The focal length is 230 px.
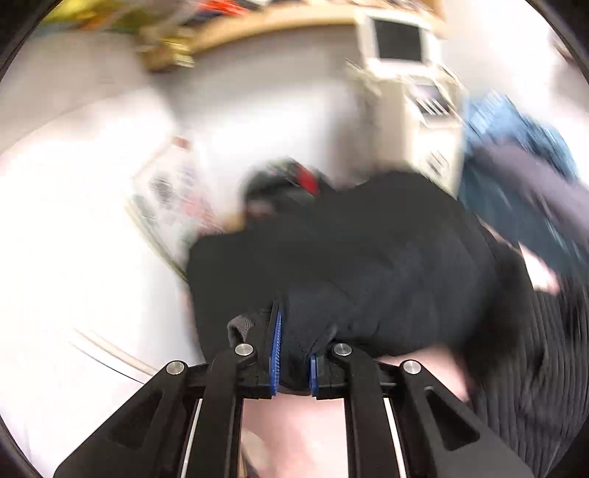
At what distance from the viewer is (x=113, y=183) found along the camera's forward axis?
18.32 inches

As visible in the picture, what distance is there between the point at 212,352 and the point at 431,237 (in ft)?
1.119

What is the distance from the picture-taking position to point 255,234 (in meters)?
0.383

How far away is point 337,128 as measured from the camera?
1.142 m

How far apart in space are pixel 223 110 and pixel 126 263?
2.902 ft

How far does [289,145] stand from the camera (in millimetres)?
1171

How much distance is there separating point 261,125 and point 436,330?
3.858ft

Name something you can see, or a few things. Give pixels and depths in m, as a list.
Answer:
- black jacket [350,265]: 0.283 m
- pale cabinet [401,74]: 0.565 m

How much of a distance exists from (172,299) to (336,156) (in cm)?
114.0

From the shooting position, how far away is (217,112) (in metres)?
0.965

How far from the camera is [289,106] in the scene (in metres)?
1.021

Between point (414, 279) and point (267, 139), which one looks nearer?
point (414, 279)

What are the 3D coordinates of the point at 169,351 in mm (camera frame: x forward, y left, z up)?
(562, 375, -314)

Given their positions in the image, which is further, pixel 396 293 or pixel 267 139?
pixel 267 139

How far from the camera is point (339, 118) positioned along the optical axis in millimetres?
1105

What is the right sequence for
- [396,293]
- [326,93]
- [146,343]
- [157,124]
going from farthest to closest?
[326,93]
[157,124]
[146,343]
[396,293]

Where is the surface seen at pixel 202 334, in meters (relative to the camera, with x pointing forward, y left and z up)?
(0.274, 0.122, -0.118)

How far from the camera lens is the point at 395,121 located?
70.8 cm
